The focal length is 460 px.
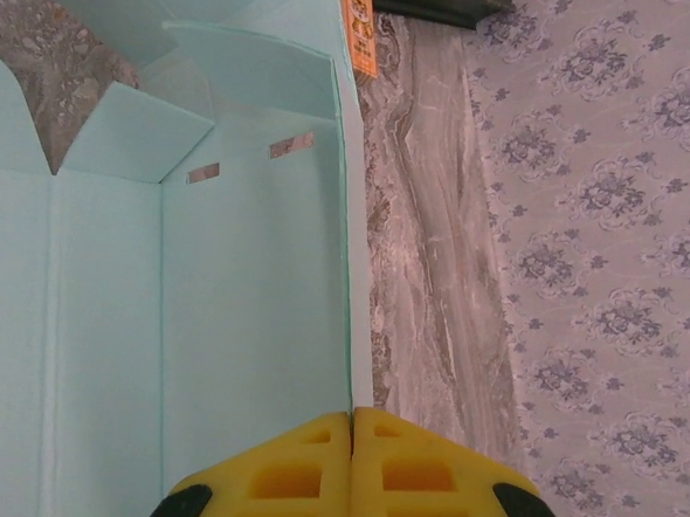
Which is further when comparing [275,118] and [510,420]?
[510,420]

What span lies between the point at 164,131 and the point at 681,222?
15.69 inches

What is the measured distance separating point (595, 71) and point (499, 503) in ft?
1.426

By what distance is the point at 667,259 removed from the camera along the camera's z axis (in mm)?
381

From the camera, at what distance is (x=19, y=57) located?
0.157 meters

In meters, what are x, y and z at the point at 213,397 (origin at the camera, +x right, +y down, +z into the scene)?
(-0.046, 0.048, 0.158)

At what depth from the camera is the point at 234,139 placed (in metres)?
0.160

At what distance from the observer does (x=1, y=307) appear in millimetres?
140

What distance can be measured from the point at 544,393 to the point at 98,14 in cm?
47.7

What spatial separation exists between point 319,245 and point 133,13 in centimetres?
11.5

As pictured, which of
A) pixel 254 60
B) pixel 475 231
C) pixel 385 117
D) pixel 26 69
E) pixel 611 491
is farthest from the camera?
pixel 611 491

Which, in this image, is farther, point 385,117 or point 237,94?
point 385,117

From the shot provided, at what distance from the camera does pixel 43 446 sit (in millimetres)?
144

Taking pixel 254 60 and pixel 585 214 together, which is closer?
pixel 254 60

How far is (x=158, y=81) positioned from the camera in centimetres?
18.3

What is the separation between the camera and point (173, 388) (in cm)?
16.7

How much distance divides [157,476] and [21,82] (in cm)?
14.8

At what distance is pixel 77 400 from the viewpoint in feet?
0.501

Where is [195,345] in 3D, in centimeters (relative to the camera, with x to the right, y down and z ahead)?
(-5.4, 3.1, 16.4)

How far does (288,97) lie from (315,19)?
0.94 inches

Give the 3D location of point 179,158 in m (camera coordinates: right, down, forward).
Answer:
(-0.063, -0.038, 0.173)

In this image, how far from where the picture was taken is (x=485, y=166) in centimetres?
47.0

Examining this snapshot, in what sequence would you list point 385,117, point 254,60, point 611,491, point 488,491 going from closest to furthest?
point 488,491
point 254,60
point 385,117
point 611,491
